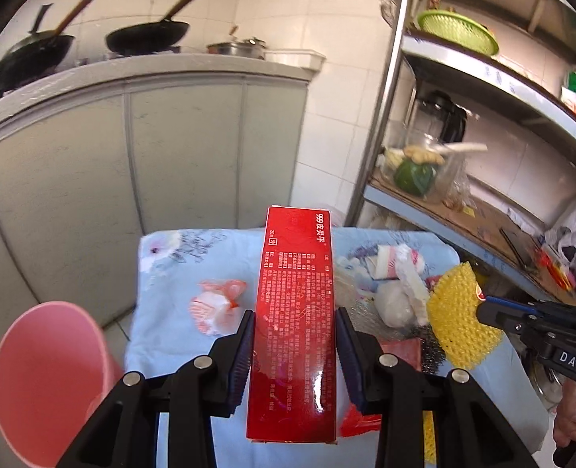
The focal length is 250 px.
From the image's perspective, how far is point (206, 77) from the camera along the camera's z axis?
1.877ft

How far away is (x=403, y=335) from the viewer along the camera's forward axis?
254 mm

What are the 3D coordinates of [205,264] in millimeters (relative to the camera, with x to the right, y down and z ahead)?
(-112, 40, 317)

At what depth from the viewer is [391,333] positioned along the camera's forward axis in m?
0.257

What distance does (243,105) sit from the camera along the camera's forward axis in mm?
739

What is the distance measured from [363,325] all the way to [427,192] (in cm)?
42.7

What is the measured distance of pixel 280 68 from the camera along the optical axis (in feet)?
2.470

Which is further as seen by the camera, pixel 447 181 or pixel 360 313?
pixel 447 181

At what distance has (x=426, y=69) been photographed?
53.9cm

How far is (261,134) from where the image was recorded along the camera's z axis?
0.883 m

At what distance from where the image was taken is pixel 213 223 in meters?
0.898

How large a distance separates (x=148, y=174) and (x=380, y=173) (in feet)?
2.042

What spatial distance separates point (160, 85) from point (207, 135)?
237 millimetres

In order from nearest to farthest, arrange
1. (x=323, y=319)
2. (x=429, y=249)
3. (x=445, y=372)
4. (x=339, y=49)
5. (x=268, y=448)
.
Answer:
(x=323, y=319), (x=268, y=448), (x=445, y=372), (x=429, y=249), (x=339, y=49)

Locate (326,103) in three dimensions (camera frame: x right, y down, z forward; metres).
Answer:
(0.159, -0.568, 0.947)

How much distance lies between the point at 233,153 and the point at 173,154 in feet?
0.790

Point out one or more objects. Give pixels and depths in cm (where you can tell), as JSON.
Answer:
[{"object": "long red box", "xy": [294, 315], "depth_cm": 11.3}, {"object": "pink bin", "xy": [47, 378]}]

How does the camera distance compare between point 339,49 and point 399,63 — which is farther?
point 339,49
